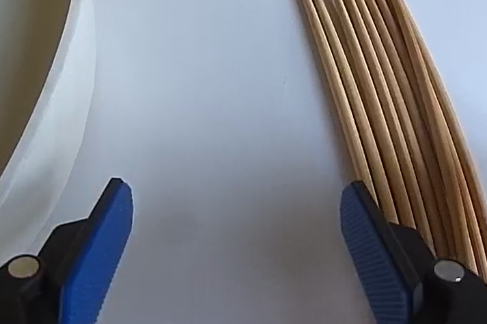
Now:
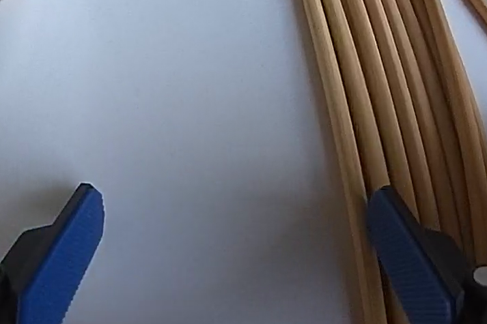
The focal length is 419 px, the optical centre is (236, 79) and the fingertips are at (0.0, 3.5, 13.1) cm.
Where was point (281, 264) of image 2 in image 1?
[298, 260]
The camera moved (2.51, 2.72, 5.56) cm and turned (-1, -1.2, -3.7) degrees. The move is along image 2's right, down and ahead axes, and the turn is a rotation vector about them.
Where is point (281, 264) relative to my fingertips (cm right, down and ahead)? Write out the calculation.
In image 1: (298, 260)
Lens distortion: too large to triangulate
Estimated depth ≈ 11.7 cm
Right of the camera ≈ 1.3 cm
Down from the camera ≈ 5.6 cm
From the fingertips = (right, down, depth) - fingertips = (1.3, 5.6, 11.7) - (0.0, 3.5, 13.1) = (1.3, 2.1, -1.4) cm
Would the fingertips close on that exact spot? maybe
